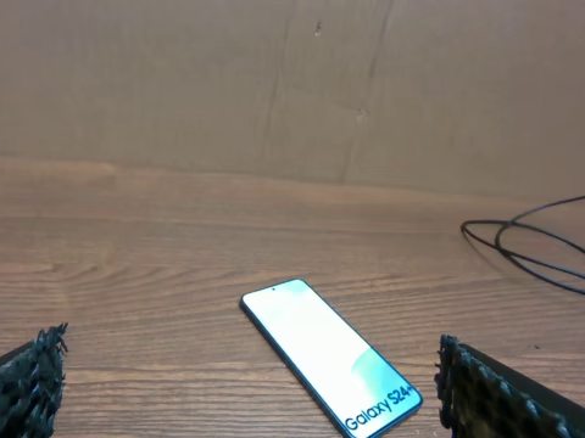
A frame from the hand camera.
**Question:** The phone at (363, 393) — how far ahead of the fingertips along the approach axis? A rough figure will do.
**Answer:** Roughly 136 mm.

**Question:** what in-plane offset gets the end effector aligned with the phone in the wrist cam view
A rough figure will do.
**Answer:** Right by 82 mm and down by 174 mm.

